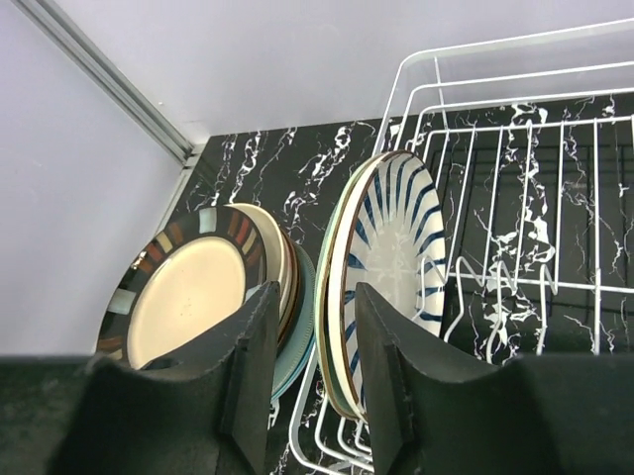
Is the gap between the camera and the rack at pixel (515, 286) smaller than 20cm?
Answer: No.
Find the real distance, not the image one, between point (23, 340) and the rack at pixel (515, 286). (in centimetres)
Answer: 62.4cm.
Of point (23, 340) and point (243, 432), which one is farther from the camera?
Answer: Point (23, 340).
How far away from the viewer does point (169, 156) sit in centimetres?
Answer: 72.7cm.
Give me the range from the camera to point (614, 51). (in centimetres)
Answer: 38.1cm.
